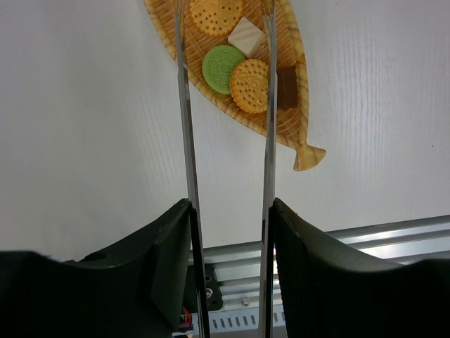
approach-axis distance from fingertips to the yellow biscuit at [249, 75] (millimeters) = 141
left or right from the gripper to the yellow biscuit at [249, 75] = right
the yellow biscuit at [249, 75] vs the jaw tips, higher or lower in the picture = higher
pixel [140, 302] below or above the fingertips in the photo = below
